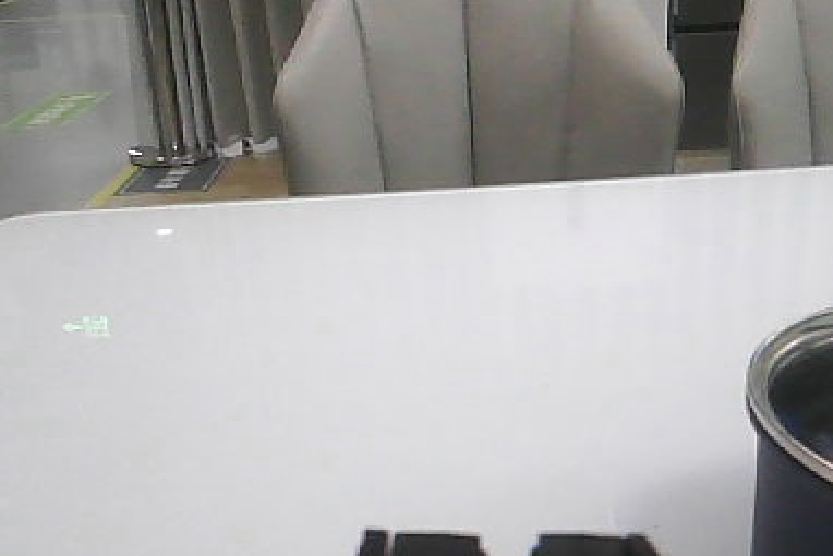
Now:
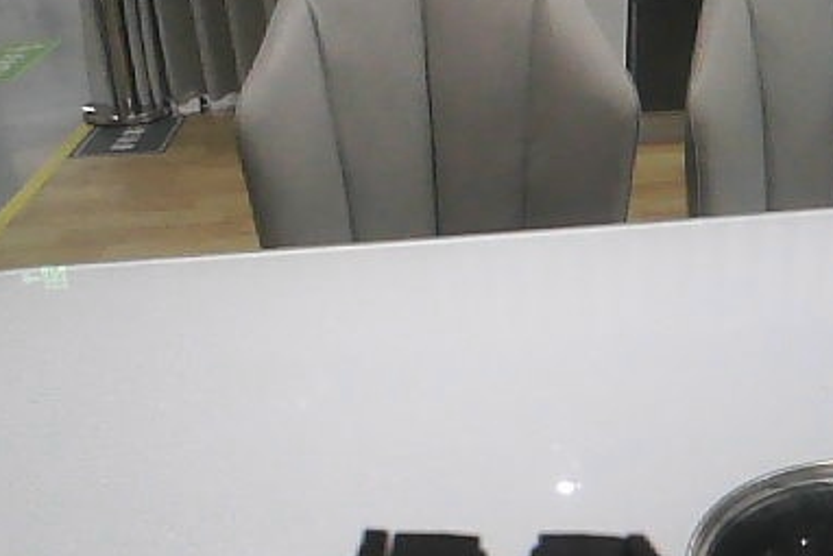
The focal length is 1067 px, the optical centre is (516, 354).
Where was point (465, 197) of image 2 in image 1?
hidden
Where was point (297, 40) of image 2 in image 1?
[338, 24]
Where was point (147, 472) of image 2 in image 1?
[169, 368]
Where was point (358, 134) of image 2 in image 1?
[397, 120]
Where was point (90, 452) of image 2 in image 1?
[112, 352]
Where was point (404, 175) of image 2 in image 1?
[443, 163]
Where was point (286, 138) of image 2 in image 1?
[325, 119]
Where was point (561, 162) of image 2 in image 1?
[602, 147]
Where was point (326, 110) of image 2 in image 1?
[365, 94]
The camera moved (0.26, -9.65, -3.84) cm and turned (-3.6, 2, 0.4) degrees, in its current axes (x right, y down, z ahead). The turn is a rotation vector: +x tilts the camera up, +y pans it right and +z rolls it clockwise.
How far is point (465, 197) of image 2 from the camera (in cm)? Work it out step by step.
Same point in image 1: hidden, so can't triangulate
Depth ≈ 140.4 cm
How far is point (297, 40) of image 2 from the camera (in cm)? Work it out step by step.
Same point in image 1: (338, 24)
Lens distortion: small
Without the rotation = (338, 24) rotated by (3.6, -2, -0.4) degrees = (293, -52)
Parallax in y = -52 - 40 = -92 px
Pixels from centre = -52 - 354 = -406 px
Depth = (focal length × move down - pixels from centre × move ahead) / parallax = (1067 × (-9.65) - (-406) × (-3.84)) / (-92) = (-10296.55 - 1559.04) / (-92) = -11855.59 / (-92) = 128.9 cm
